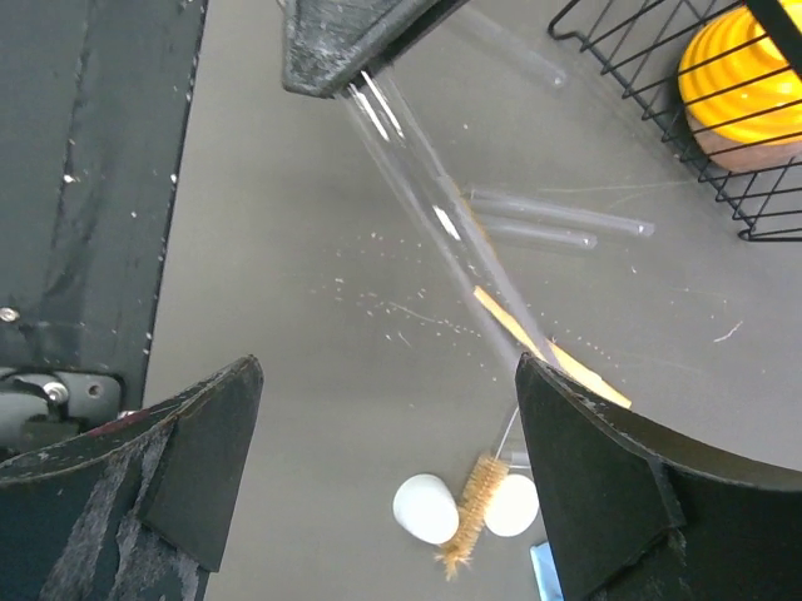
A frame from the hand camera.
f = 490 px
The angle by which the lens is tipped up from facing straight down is 19 degrees.
